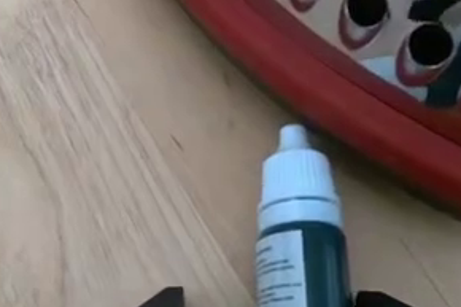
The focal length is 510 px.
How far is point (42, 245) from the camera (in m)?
0.12
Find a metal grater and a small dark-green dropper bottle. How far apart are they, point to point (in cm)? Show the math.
Metal grater: pixel (453, 105), depth: about 8.9 cm
Small dark-green dropper bottle: pixel (302, 255), depth: about 9.5 cm
Difference across the image: about 3.7 cm
Depth difference = 9.5 - 8.9 = 0.6 cm
Distance = sqrt(difference across the image^2 + depth difference^2) = sqrt(3.7^2 + 0.6^2) = 3.7 cm
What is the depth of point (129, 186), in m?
0.12
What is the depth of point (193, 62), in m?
0.13
